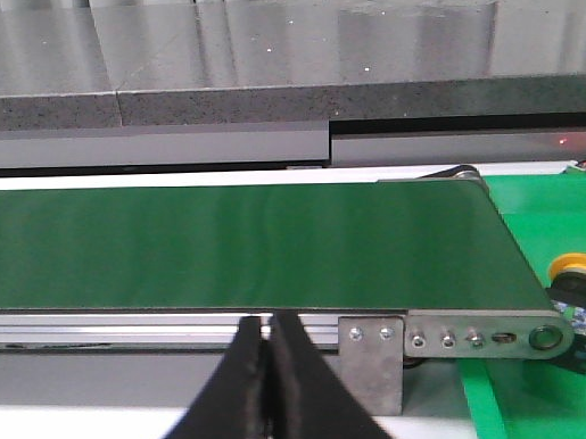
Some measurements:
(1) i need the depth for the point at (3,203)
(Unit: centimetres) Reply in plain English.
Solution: The point at (3,203) lies at roughly 41.8 centimetres from the camera.
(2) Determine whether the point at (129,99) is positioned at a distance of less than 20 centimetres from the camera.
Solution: no
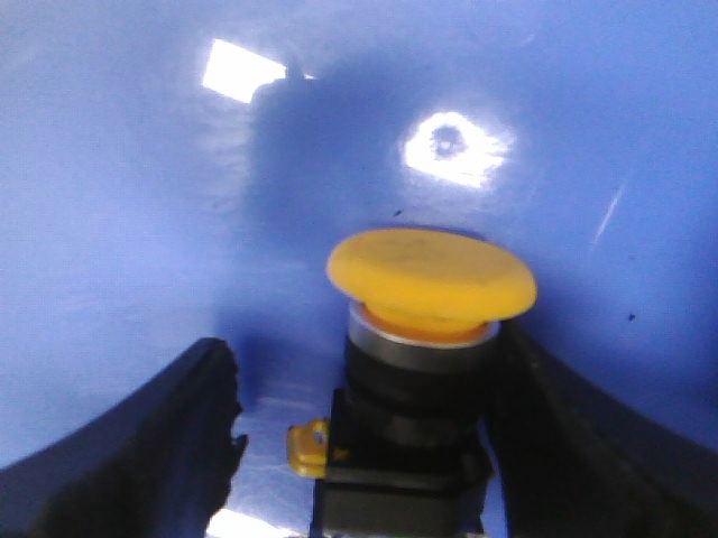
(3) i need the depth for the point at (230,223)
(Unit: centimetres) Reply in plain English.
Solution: The point at (230,223) lies at roughly 12.4 centimetres from the camera.
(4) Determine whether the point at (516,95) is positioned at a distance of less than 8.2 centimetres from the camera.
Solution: no
